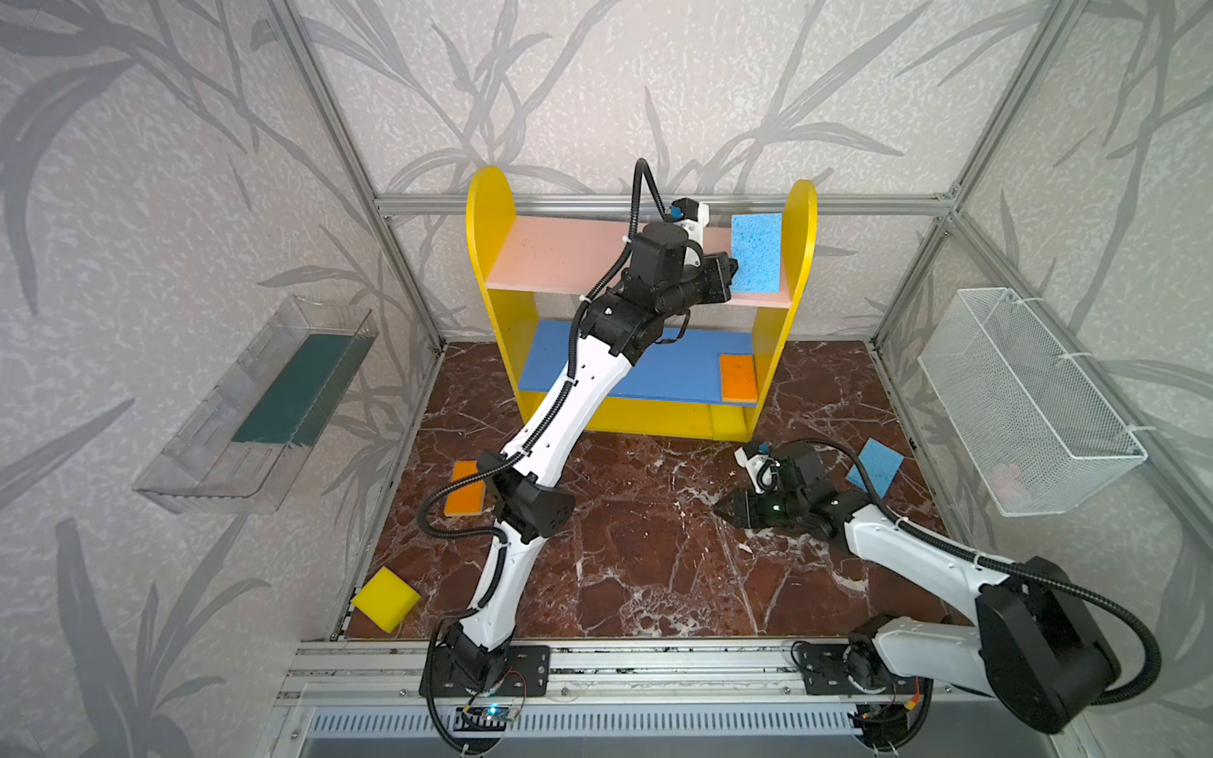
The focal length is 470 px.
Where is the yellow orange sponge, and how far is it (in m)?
(737, 372), 0.959 m
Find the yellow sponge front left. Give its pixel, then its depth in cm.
(386, 599), 80.9 cm
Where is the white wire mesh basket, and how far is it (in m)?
(1038, 431), 0.642 m
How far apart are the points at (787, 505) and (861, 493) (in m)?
0.117
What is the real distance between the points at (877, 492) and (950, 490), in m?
0.206
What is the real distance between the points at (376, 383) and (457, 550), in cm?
41.2
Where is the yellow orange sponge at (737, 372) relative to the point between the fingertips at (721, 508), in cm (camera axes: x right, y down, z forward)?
5.1, -25.5, 9.7
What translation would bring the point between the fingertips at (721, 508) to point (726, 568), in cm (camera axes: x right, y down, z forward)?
1.1, 11.1, 0.1
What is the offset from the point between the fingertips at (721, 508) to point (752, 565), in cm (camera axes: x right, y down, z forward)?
5.9, 10.6, 0.6
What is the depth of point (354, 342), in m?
0.727
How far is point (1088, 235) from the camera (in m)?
0.711
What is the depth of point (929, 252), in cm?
104.1
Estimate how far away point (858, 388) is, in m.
1.146
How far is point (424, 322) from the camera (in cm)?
118.0
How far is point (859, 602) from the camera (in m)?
0.827
